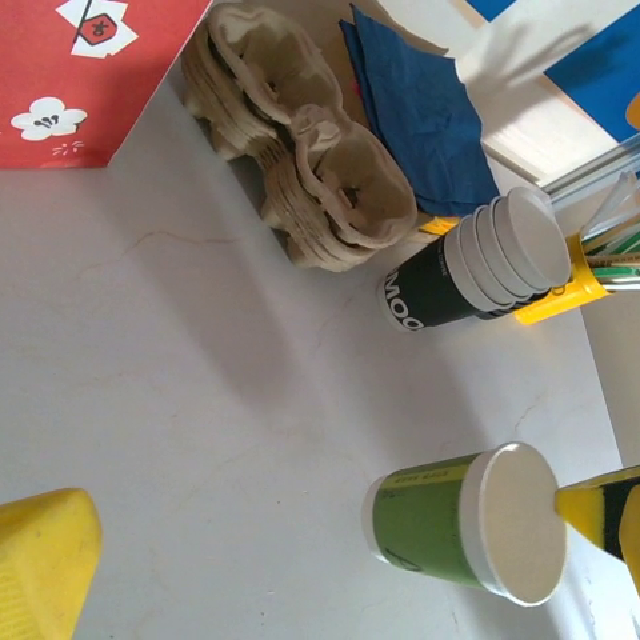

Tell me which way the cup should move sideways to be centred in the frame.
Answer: left
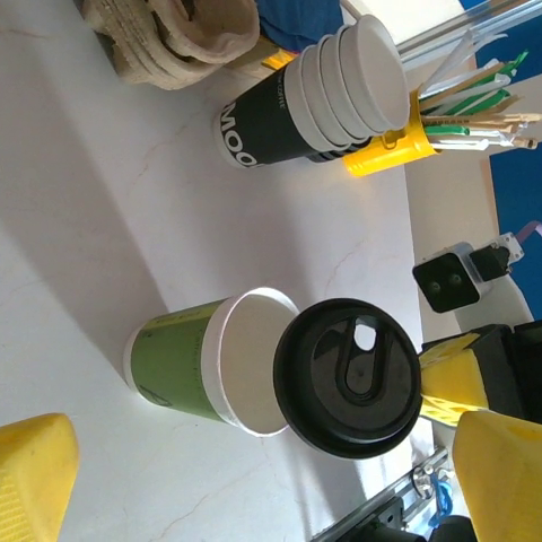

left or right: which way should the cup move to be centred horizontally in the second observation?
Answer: left
